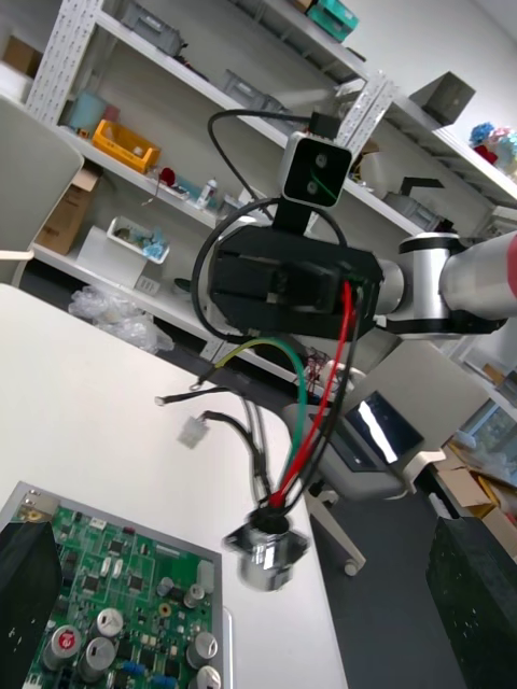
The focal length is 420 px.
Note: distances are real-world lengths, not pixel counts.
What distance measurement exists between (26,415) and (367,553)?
1.877 meters

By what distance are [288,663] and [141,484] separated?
29.3 centimetres

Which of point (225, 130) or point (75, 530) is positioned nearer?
point (75, 530)

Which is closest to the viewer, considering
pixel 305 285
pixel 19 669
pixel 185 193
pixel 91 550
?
pixel 19 669

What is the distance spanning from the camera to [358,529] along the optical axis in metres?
2.126

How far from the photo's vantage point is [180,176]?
2.726 m

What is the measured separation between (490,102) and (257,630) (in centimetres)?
329.3

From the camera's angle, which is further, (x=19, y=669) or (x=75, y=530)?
(x=75, y=530)

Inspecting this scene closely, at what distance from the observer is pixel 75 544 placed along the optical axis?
1.059 feet

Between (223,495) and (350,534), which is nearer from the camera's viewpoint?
(223,495)

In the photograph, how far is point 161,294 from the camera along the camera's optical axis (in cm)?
283.6

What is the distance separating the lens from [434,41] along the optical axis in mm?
2542

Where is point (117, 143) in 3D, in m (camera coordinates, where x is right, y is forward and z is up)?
(-0.774, 2.375, 1.130)

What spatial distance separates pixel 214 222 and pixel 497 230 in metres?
2.001

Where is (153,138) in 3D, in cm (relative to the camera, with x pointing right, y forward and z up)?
(-63.4, 262.8, 128.3)

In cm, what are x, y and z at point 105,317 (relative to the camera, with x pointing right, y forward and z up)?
(-87.9, 247.7, 15.2)

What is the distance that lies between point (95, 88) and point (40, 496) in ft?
9.097

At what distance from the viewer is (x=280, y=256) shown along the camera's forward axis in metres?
0.273

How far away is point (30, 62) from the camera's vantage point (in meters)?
2.153

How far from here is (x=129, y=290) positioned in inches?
104.38

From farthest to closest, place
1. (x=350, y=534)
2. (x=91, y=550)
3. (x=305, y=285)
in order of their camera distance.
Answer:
(x=350, y=534), (x=91, y=550), (x=305, y=285)

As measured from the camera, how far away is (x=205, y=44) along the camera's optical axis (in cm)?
244.5

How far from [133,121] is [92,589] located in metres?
2.821
